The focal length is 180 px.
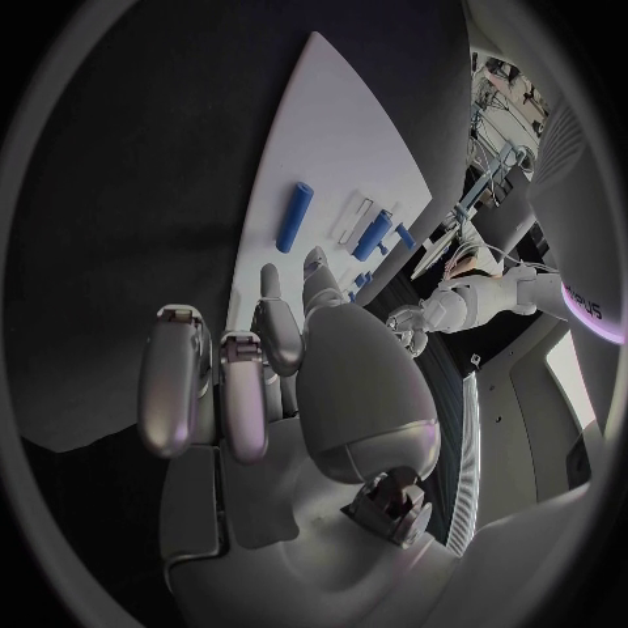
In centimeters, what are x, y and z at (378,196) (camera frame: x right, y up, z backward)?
(9.0, 12.1, -19.9)

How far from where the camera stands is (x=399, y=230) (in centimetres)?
29.1

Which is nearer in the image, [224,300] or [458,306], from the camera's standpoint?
[224,300]

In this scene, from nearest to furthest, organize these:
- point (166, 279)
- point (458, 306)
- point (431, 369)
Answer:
1. point (166, 279)
2. point (458, 306)
3. point (431, 369)

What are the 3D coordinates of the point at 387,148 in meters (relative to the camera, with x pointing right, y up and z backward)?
(0.082, 0.137, -0.142)

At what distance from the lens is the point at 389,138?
0.13 m

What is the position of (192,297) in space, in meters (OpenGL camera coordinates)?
(-0.109, 0.012, -0.144)

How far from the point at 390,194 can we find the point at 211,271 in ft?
0.77

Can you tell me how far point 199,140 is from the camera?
0.216 feet

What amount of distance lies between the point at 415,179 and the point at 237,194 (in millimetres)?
265

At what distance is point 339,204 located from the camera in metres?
0.17

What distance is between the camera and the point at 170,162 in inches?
2.51

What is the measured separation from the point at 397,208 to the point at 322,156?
193mm

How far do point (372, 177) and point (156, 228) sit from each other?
201mm

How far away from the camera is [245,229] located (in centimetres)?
12.6

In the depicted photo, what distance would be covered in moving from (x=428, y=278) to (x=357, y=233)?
255.0cm

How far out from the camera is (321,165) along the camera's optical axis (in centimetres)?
12.0

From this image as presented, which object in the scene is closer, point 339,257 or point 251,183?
point 251,183

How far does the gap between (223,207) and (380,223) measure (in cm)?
17.5

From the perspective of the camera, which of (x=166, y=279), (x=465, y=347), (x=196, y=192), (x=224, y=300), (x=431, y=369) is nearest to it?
(x=196, y=192)

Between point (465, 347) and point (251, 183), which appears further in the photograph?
point (465, 347)

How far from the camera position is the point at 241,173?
0.314 ft

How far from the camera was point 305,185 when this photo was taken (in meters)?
0.12
